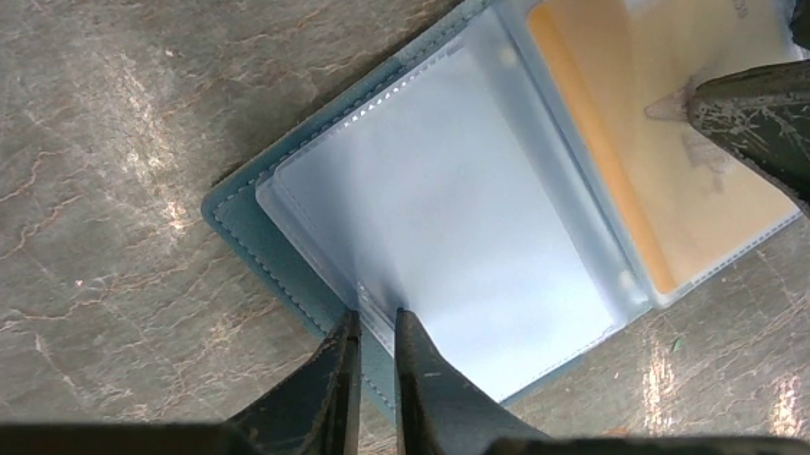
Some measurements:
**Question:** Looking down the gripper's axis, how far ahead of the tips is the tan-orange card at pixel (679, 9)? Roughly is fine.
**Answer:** Around 2 inches

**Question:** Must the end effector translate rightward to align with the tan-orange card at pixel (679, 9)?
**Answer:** Yes

